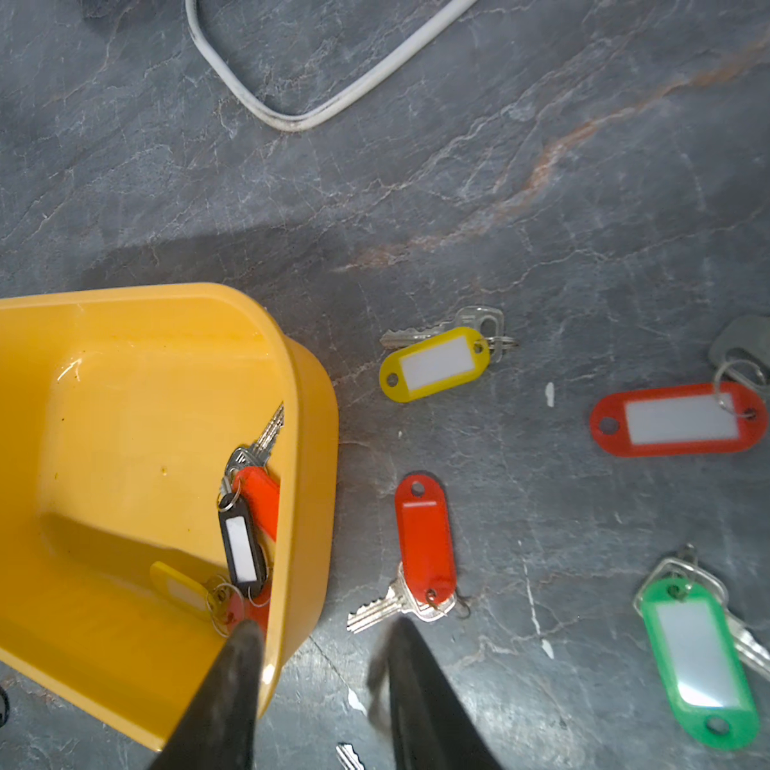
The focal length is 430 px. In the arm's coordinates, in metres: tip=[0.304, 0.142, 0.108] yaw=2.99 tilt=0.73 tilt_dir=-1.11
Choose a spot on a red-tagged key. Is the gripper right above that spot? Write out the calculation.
Red-tagged key: pixel (423, 527)
Spot straight below the gripper: (432, 537)
Error right in the image ≈ -0.004 m
Error up in the image ≈ 0.004 m
Image right, in the arm's axes = (cos(yaw), sin(yaw)) = (cos(2.99), sin(2.99)) = (-0.989, 0.151)
Image up, in the arm's axes = (-sin(yaw), cos(yaw)) = (-0.151, -0.989)
Move = error right × image right + error up × image up = -0.004 × (-0.989, 0.151) + 0.004 × (-0.151, -0.989) = (0.003, -0.005) m
Target = tip + move = (0.304, 0.142) + (0.003, -0.005) = (0.307, 0.137) m
Distance to move = √(0.003² + (-0.005)²) = 0.006 m
Lined up (within 0.02 m)? 0.006 < 0.02, so yes
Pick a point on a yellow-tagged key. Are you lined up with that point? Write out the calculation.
Yellow-tagged key: pixel (445, 362)
Spot straight below the gripper: (432, 537)
Error right in the image ≈ 0.008 m
Error up in the image ≈ 0.070 m
Image right, in the arm's axes = (cos(yaw), sin(yaw)) = (cos(2.99), sin(2.99)) = (-0.989, 0.151)
Image up, in the arm's axes = (-sin(yaw), cos(yaw)) = (-0.151, -0.989)
Move = error right × image right + error up × image up = 0.008 × (-0.989, 0.151) + 0.070 × (-0.151, -0.989) = (-0.018, -0.068) m
Target = tip + move = (0.304, 0.142) + (-0.018, -0.068) = (0.286, 0.074) m
Distance to move = √((-0.018)² + (-0.068)²) = 0.070 m
Lined up (within 0.02 m)? 0.070 ≥ 0.02, so no
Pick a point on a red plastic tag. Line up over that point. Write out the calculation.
Red plastic tag: pixel (663, 421)
Spot straight below the gripper: (432, 537)
Error right in the image ≈ 0.082 m
Error up in the image ≈ 0.046 m
Image right, in the arm's axes = (cos(yaw), sin(yaw)) = (cos(2.99), sin(2.99)) = (-0.989, 0.151)
Image up, in the arm's axes = (-sin(yaw), cos(yaw)) = (-0.151, -0.989)
Move = error right × image right + error up × image up = 0.082 × (-0.989, 0.151) + 0.046 × (-0.151, -0.989) = (-0.088, -0.033) m
Target = tip + move = (0.304, 0.142) + (-0.088, -0.033) = (0.216, 0.109) m
Distance to move = √((-0.088)² + (-0.033)²) = 0.094 m
Lined up before the move (within 0.02 m)? 0.094 ≥ 0.02, so no
